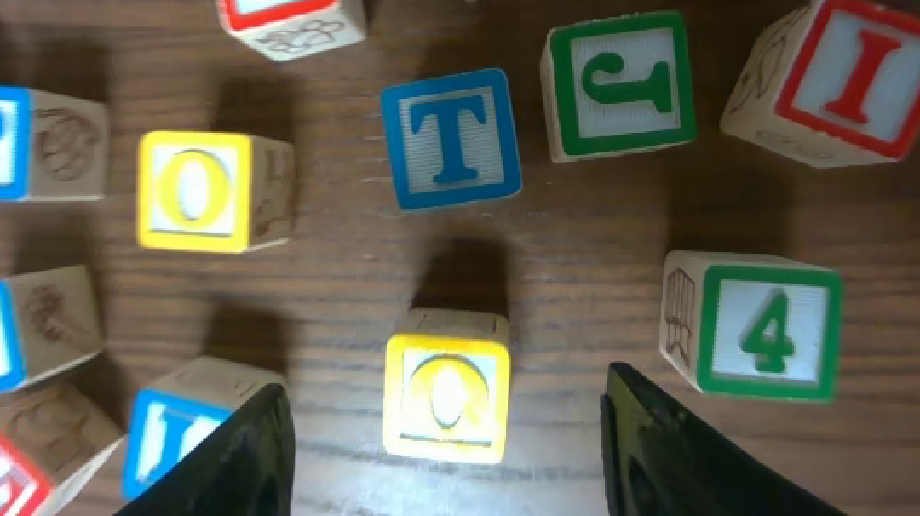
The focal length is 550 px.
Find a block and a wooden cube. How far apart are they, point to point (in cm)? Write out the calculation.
Block: pixel (849, 67), depth: about 12.0 cm
Wooden cube: pixel (447, 351), depth: about 13.3 cm
Offset in the image plane: about 10.9 cm
Depth offset = 13.3 - 12.0 = 1.3 cm
Straight-line distance = sqrt(offset in the image plane^2 + depth offset^2) = sqrt(10.9^2 + 1.3^2) = 11.0 cm
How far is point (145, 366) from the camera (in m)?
0.175
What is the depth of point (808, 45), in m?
0.120
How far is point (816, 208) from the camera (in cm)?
15.0
